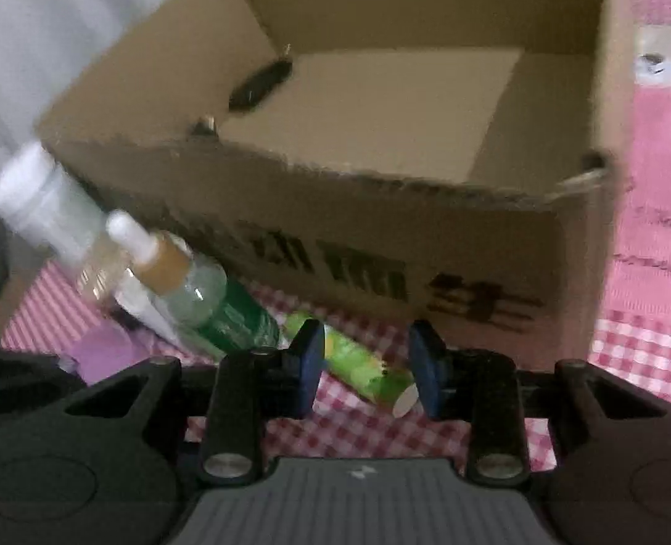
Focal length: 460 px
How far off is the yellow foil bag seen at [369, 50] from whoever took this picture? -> I can't see the yellow foil bag here.
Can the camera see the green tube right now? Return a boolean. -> True
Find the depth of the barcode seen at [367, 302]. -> I'd need a view that shows the barcode, and this one doesn't.
